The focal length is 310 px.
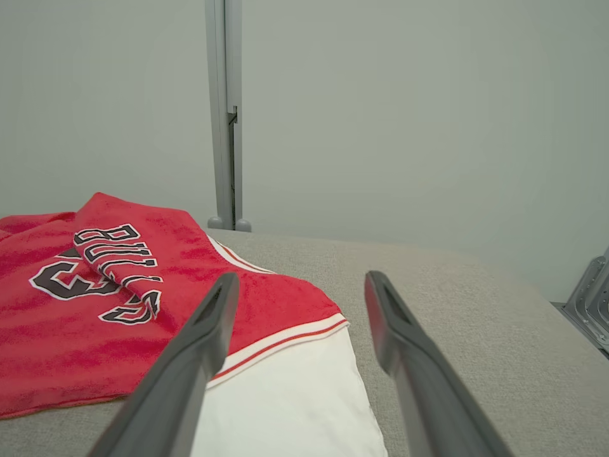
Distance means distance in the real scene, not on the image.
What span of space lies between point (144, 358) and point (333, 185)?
617 millimetres

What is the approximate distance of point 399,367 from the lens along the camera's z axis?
0.073 metres

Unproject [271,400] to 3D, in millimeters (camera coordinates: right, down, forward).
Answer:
(-21, 113, 196)

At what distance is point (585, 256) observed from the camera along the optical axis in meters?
0.833

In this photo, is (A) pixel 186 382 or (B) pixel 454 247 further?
(B) pixel 454 247

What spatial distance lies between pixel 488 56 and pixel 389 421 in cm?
73.1

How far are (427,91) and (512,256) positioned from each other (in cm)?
49.2

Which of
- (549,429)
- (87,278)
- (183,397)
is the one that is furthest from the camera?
(87,278)

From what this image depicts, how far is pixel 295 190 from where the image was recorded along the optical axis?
777mm

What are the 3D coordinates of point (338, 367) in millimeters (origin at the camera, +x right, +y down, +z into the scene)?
(26, 106, 229)

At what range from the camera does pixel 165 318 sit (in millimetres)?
235

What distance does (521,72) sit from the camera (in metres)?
0.667

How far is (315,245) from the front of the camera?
1.462ft

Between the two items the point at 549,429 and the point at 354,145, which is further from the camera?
the point at 354,145

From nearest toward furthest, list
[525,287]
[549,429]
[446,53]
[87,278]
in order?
[549,429], [87,278], [525,287], [446,53]

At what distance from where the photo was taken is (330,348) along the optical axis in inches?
9.59

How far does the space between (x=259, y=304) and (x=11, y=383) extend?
177 mm

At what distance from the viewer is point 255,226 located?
2.673 feet

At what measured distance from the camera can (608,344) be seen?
78.1 cm

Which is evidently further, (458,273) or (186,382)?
(458,273)

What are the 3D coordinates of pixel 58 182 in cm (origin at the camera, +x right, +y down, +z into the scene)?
(-62.2, -11.7, 77.3)

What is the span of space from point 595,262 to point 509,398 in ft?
2.857

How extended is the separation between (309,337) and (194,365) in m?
0.186
